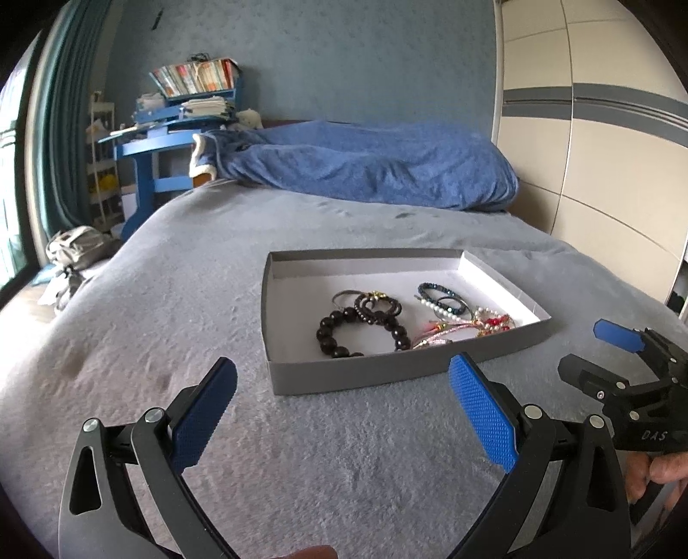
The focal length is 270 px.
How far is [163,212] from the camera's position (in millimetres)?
497

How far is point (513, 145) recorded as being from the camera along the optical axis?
1.467m

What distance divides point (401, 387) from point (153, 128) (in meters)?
1.629

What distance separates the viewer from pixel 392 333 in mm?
238

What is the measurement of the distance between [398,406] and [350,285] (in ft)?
0.584

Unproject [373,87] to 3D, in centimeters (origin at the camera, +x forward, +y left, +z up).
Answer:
(141.1, -19.2, 131.5)

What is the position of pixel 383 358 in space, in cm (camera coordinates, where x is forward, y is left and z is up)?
(17.2, -2.6, -5.0)

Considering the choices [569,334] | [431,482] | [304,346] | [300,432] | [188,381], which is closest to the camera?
[431,482]

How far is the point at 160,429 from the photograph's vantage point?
0.185 feet

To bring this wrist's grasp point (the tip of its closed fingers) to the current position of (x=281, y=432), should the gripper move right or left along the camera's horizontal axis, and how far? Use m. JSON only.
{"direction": "left", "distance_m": 0.040}

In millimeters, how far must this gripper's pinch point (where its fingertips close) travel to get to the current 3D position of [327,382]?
55

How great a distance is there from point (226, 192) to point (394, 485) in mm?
844

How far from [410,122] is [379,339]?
1.814 meters

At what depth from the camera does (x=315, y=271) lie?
33.5 centimetres

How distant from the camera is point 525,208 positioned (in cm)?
144.3

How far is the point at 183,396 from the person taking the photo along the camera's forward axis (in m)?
0.074

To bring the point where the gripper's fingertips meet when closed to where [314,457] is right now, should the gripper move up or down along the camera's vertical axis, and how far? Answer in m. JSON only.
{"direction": "down", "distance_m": 0.069}

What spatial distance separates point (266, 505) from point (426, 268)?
34.8cm

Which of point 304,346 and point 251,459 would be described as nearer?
point 251,459

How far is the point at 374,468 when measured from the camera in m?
0.130

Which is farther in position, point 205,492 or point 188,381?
point 188,381

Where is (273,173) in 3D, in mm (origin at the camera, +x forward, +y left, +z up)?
(907, 264, 415)

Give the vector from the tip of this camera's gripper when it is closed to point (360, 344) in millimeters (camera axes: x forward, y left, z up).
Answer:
(100, -14, -18)

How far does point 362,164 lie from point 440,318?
83.1cm

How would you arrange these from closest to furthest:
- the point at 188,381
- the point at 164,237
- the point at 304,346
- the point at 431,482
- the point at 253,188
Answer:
the point at 431,482 < the point at 188,381 < the point at 304,346 < the point at 164,237 < the point at 253,188

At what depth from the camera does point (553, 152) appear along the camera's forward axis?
109.7 centimetres

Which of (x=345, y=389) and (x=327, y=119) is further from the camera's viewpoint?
(x=327, y=119)
